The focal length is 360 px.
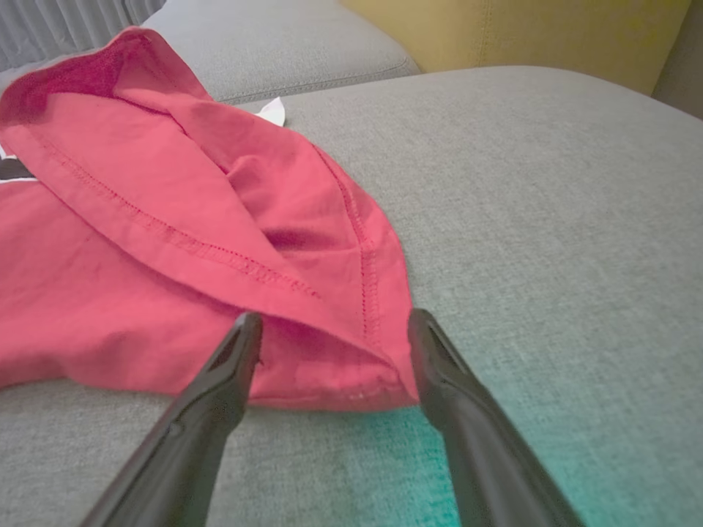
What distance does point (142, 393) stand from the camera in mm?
110

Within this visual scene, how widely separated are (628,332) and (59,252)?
207 mm

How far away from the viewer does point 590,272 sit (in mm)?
140

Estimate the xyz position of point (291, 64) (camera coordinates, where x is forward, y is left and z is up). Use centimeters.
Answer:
(49.5, 8.0, 26.3)

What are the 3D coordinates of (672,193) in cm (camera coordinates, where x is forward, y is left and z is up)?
(17.8, -15.2, 3.3)

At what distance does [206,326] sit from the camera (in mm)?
113

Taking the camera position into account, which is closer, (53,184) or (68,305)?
(68,305)

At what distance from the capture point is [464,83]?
1.035 ft

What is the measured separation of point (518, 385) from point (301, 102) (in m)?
0.269

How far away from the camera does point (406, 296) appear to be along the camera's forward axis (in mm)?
130

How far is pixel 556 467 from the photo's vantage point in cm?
9.4

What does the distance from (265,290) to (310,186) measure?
7.3cm

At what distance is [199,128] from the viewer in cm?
18.7

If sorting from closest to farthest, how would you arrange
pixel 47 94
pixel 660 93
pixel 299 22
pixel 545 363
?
pixel 545 363, pixel 47 94, pixel 660 93, pixel 299 22

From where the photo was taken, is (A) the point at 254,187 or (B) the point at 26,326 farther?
(A) the point at 254,187

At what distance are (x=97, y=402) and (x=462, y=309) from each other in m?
0.126

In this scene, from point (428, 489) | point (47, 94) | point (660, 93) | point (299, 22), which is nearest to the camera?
point (428, 489)

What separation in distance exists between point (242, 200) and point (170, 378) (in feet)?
0.281

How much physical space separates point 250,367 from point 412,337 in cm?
4.4

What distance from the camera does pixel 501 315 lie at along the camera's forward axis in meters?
0.127

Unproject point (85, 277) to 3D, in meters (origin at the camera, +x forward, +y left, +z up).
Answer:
(0.130, 0.101, -0.005)

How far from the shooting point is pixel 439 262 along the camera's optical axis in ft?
0.479
